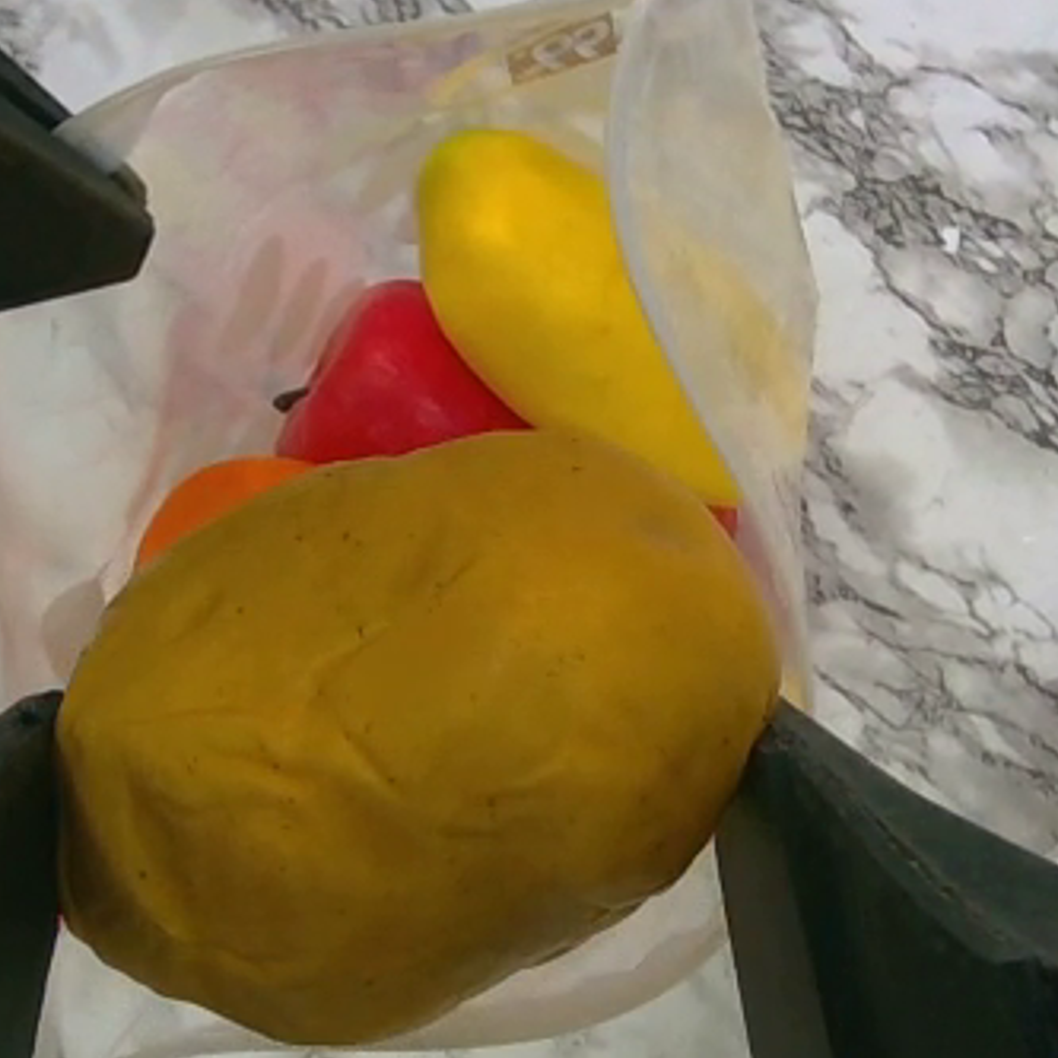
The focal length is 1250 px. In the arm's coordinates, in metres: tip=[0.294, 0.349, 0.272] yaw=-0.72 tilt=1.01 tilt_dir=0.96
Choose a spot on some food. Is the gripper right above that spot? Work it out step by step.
Food: at (433, 706)
Where the gripper would land: (418, 721)
Gap right in the picture ≈ 0.010 m
Gap up in the picture ≈ 0.001 m
Picture right, in the arm's axes = (cos(yaw), sin(yaw)) = (cos(-0.72), sin(-0.72)) = (0.752, -0.659)
Picture up, in the arm's axes = (-sin(yaw), cos(yaw)) = (0.659, 0.752)
Move = gap right · picture right + gap up · picture up = 0.010 · (0.752, -0.659) + 0.001 · (0.659, 0.752) = (0.008, -0.006) m
Goal = tip + move = (0.294, 0.349) + (0.008, -0.006) = (0.302, 0.343) m
Distance to move = √(0.008² + (-0.006)²) = 0.010 m
Lined up (within 0.02 m)? 0.010 < 0.02, so yes
